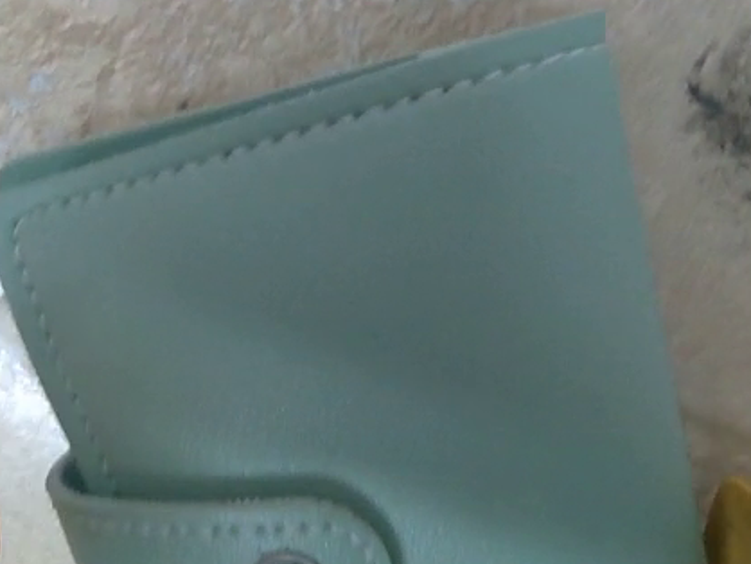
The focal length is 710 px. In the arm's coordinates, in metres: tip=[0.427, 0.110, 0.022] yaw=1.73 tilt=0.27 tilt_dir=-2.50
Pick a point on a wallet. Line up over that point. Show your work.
Wallet: at (365, 351)
Where the gripper would land: (347, 511)
Offset right in the picture ≈ 0.004 m
Offset up in the picture ≈ 0.028 m
Picture right, in the arm's axes = (cos(yaw), sin(yaw)) = (cos(1.73), sin(1.73)) = (-0.159, 0.987)
Picture up, in the arm's axes = (-sin(yaw), cos(yaw)) = (-0.987, -0.159)
Move = offset right · picture right + offset up · picture up = 0.004 · (-0.159, 0.987) + 0.028 · (-0.987, -0.159) = (-0.028, -0.001) m
New position = tip + move = (0.427, 0.110) + (-0.028, -0.001) = (0.399, 0.109) m
Distance to move = √((-0.028)² + (-0.001)²) = 0.028 m
Lined up before the move (within 0.02 m)? 0.028 ≥ 0.02, so no
